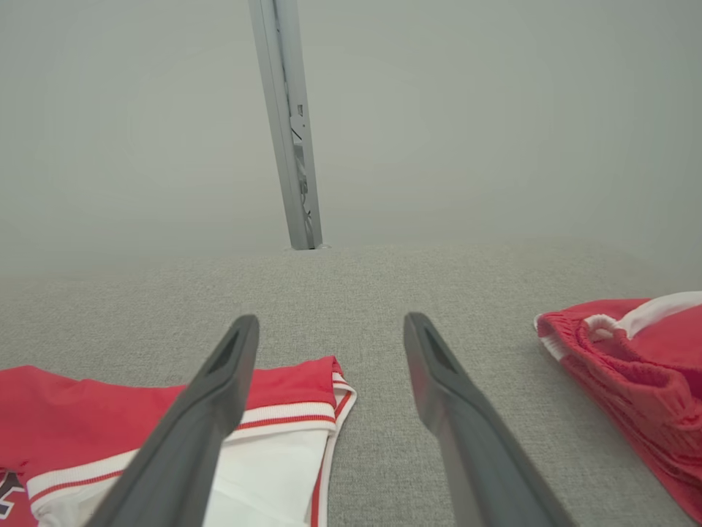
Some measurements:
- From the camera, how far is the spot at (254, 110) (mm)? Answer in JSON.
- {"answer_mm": 679}
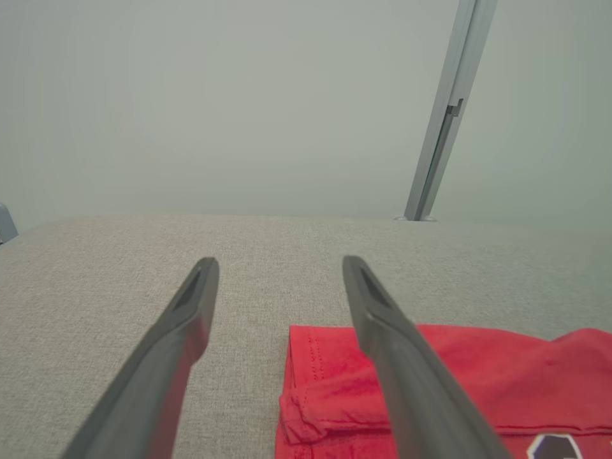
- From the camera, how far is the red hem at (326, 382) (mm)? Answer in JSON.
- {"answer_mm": 177}
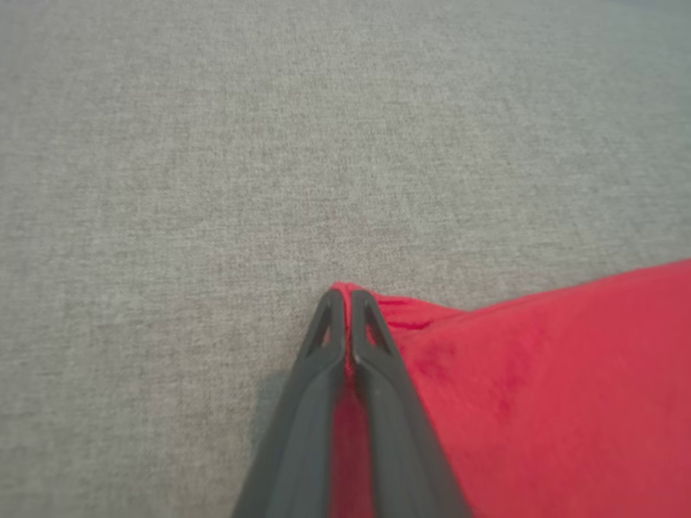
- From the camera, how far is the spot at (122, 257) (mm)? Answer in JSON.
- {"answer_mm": 107}
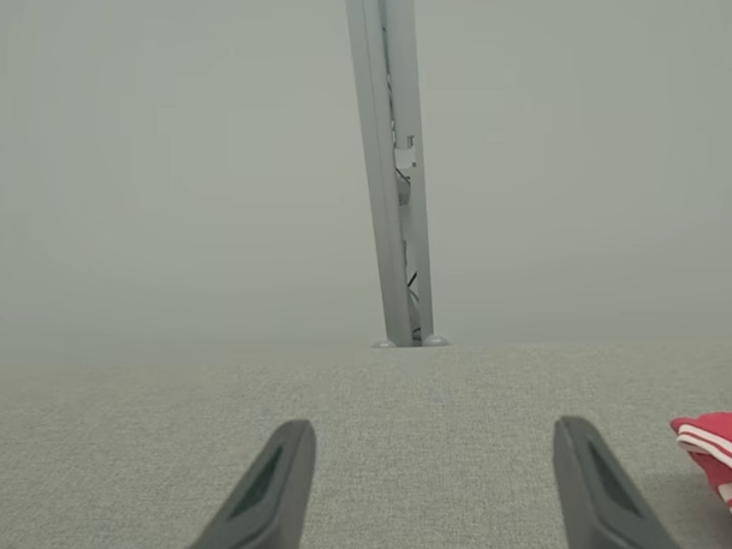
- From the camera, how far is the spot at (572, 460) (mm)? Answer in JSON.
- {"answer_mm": 89}
